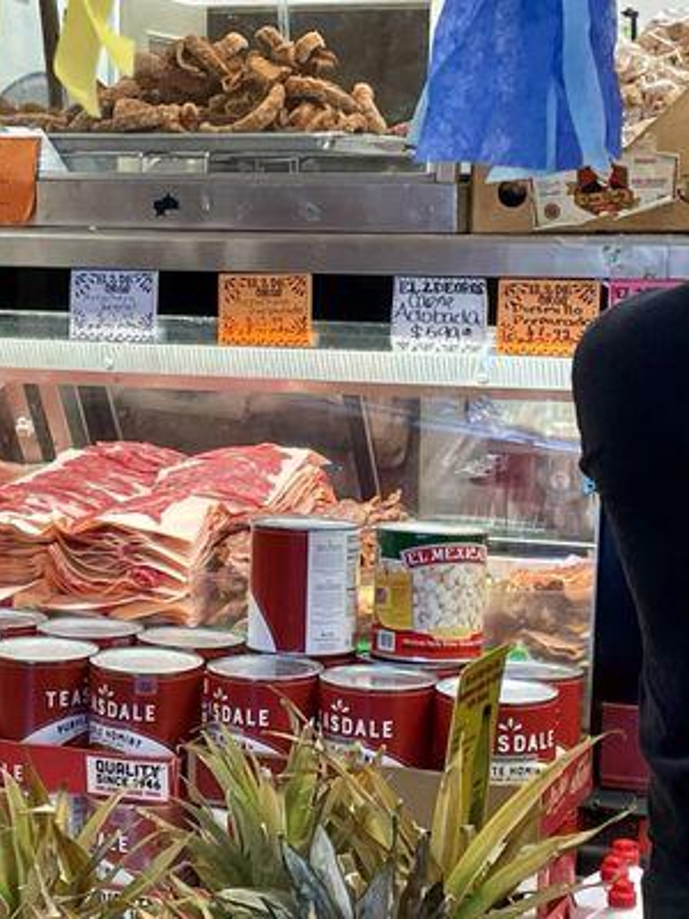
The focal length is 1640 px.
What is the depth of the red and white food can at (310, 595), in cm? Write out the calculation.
Endpoints: (303, 517), (303, 655)
Physical size ≈ 16.1 cm
Apparent size = 655 − 517 = 138 px
Depth = focal length × physical size ÷ apparent size = 1640 × 16.1 ÷ 138 = 191.3 cm
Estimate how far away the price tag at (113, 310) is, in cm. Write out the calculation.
Endpoints: (69, 306), (158, 306)
Physical size ≈ 12.0 cm
Apparent size = 158 − 69 = 89 px
Depth = focal length × physical size ÷ apparent size = 1640 × 12.0 ÷ 89 = 221.1 cm
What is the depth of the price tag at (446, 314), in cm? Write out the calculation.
Endpoints: (390, 313), (488, 313)
Physical size ≈ 12.3 cm
Apparent size = 488 − 390 = 98 px
Depth = focal length × physical size ÷ apparent size = 1640 × 12.3 ÷ 98 = 205.8 cm
